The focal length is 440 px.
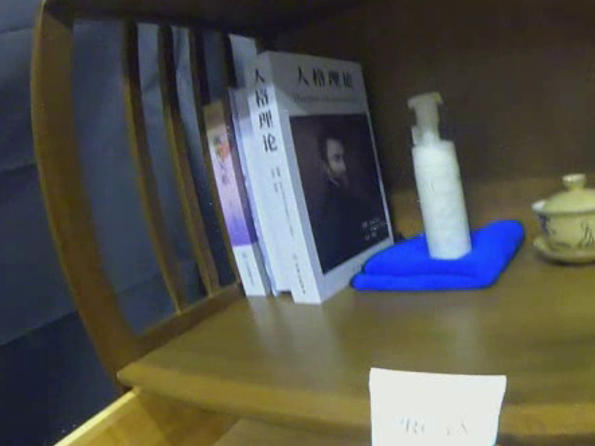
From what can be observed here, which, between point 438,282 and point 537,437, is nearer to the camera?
point 537,437

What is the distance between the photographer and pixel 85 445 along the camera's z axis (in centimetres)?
27.3

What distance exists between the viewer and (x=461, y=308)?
0.989 ft

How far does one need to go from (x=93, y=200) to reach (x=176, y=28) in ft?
1.869

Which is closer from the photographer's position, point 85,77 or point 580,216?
point 580,216

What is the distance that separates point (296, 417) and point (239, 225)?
0.277 meters

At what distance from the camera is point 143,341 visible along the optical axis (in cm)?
36.7

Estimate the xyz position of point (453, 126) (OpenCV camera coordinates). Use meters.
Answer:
(0.172, -0.131, 0.473)

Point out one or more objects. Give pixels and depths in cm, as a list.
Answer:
- folded blue cloth (439,273): 35.7 cm
- lidded tea bowl (579,219): 30.8 cm
- white pump bottle (438,177): 39.1 cm

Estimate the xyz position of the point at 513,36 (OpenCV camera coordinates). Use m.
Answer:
(0.221, -0.250, 0.411)

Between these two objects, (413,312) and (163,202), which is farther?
(163,202)

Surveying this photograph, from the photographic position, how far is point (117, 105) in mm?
951

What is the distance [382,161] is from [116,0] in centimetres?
37.8

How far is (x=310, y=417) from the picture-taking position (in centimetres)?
21.3

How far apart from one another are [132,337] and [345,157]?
0.942 feet

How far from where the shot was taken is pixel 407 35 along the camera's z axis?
1.575ft

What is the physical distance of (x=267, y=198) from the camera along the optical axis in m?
0.414

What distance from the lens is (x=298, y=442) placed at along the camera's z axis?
0.347 meters
